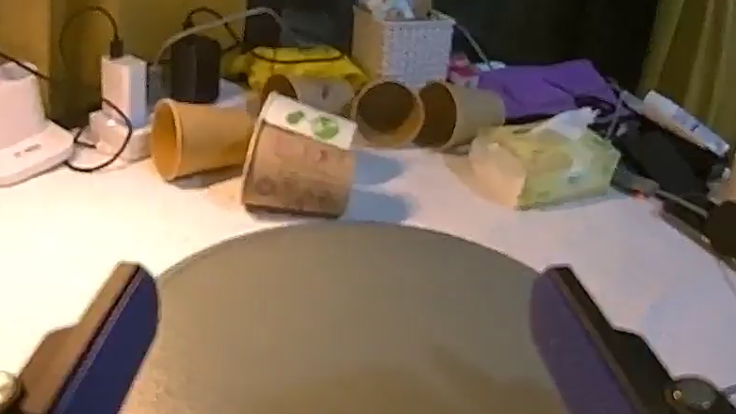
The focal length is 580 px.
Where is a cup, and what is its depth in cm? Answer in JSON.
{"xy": [455, 112], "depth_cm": 57.5}
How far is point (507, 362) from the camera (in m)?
0.315
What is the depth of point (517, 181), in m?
0.489
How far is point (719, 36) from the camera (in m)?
1.019
